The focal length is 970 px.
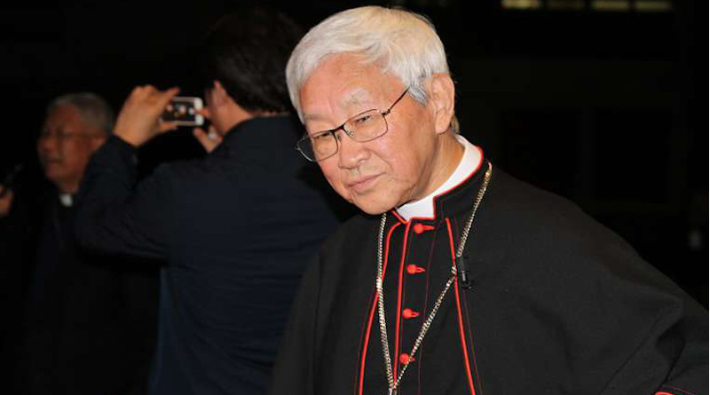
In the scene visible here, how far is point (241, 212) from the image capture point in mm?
2648

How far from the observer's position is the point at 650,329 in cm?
178

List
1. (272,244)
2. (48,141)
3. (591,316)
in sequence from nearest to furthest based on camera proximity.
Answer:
(591,316), (272,244), (48,141)

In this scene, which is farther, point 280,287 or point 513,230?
point 280,287

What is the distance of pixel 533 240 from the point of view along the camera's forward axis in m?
1.92

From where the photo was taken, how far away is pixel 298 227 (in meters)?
2.74

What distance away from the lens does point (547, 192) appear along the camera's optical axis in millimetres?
2088

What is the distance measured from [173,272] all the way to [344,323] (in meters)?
0.72

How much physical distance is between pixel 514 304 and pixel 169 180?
1.11 m

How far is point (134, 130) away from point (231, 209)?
0.47 metres

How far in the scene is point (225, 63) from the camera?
2736 millimetres

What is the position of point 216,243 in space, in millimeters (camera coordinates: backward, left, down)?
(-2637, 378, 126)

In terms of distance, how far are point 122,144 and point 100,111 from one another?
1179 millimetres

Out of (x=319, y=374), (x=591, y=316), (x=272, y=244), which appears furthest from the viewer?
(x=272, y=244)

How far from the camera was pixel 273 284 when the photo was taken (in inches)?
107

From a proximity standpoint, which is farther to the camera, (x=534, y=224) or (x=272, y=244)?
(x=272, y=244)

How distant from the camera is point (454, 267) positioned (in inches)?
79.4

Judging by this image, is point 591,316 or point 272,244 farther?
point 272,244

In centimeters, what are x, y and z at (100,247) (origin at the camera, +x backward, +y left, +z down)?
(-271, 71, 14)

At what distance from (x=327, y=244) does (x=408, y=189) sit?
0.42m

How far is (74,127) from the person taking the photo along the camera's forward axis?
387 cm

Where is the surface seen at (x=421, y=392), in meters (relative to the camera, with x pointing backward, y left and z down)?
(-1.98, -0.14, 0.40)

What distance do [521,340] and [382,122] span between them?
502 mm
